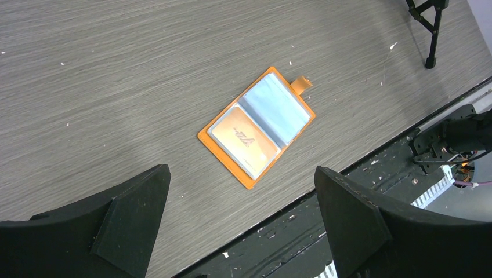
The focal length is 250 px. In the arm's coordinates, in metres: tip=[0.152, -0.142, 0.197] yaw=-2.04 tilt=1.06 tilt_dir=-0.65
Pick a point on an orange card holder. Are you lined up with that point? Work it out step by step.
Orange card holder: at (241, 136)
Going straight down, the gripper lands at: (196, 175)
Offset right in the picture ~ 0.058 m
Offset up in the picture ~ 0.054 m
Picture right, in the arm's axes = (cos(yaw), sin(yaw)) = (cos(-2.04), sin(-2.04)) = (-0.452, -0.892)
Picture up, in the arm's axes = (-sin(yaw), cos(yaw)) = (0.892, -0.452)
Move = offset right * picture right + offset up * picture up = 0.058 * (-0.452, -0.892) + 0.054 * (0.892, -0.452) = (0.022, -0.076) m
New position = tip + move = (0.152, -0.142) + (0.022, -0.076) = (0.174, -0.218) m
Distance to move = sqrt(0.022**2 + (-0.076)**2) = 0.079 m
Lined up (within 0.02 m)? 0.079 >= 0.02, so no
